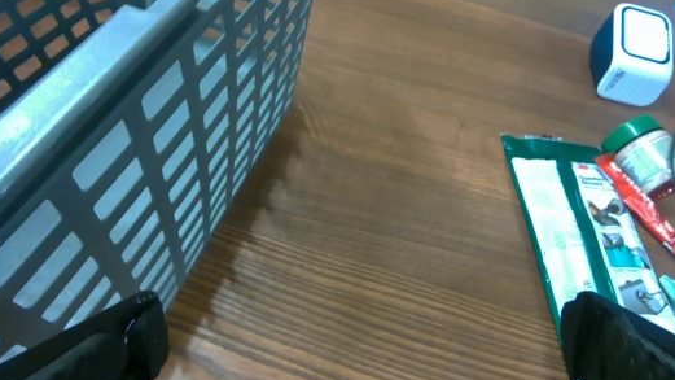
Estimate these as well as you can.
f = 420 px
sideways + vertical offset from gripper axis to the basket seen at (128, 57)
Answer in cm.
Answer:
Left by 7.5 cm, up by 4.5 cm.
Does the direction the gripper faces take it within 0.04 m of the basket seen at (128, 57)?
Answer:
No.
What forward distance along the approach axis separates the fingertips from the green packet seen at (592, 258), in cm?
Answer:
Approximately 26.9 cm.
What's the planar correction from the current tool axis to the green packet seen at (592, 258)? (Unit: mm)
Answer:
Right by 225 mm, down by 200 mm.
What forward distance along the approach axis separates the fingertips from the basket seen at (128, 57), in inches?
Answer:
Approximately 2.4 in.
